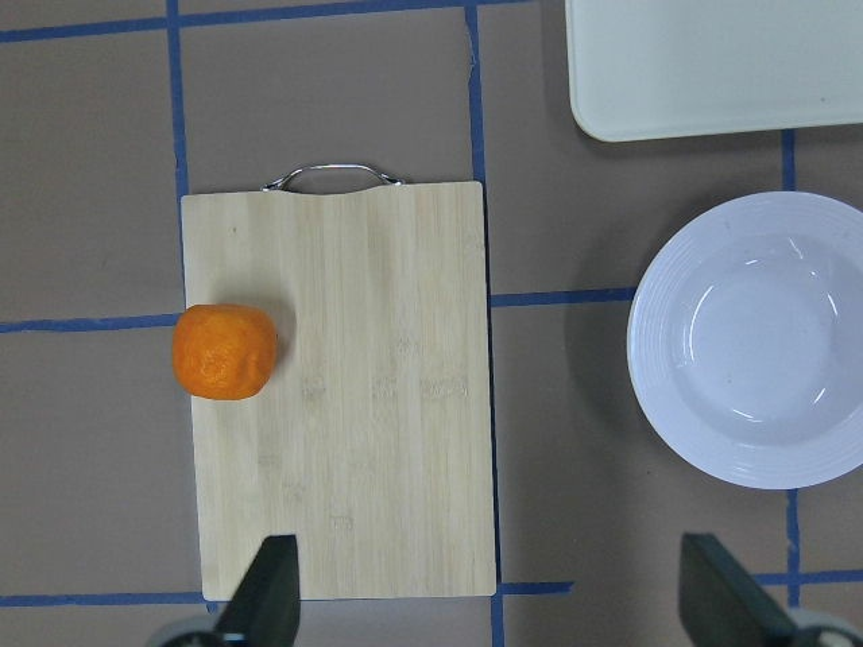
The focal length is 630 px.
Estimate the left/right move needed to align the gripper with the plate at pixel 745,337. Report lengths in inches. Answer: right by 9.0 in
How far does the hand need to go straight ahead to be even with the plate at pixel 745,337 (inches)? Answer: about 13.3 in
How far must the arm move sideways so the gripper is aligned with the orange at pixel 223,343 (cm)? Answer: left by 16.3 cm
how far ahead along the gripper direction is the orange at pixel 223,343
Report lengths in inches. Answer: about 11.0 in
